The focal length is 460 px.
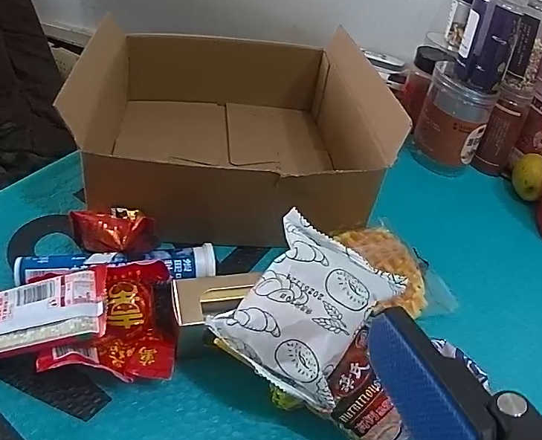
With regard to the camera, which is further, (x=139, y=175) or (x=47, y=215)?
(x=47, y=215)

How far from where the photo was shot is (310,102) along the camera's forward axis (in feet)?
1.81

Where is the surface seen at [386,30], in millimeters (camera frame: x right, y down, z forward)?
(190, -283, 649)

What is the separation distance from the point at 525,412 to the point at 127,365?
240 mm

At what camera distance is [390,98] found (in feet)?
1.19

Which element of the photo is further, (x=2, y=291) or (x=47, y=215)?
(x=47, y=215)

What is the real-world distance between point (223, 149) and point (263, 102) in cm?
10.9

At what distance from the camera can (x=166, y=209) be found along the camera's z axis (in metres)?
0.34

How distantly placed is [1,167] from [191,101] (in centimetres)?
46.6

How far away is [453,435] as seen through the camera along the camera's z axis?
0.08m

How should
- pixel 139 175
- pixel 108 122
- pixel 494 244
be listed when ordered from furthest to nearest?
pixel 494 244 > pixel 108 122 > pixel 139 175

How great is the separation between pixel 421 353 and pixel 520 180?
0.48 m

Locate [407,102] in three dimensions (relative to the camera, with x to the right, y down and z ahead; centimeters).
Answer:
(18.3, -14.6, 56.5)

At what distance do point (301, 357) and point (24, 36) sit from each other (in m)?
0.86

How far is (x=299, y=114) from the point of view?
1.811ft

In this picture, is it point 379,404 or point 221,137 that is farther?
point 221,137

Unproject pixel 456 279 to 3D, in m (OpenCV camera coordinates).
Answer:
(0.172, 0.056, 0.394)

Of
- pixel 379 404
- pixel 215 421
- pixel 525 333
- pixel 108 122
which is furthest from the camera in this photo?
pixel 108 122

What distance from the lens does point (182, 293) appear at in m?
0.28

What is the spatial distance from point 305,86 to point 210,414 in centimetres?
39.7

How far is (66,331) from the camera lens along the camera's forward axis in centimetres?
24.9

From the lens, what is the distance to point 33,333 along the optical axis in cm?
24.9

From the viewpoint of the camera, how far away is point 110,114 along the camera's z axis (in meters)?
0.41
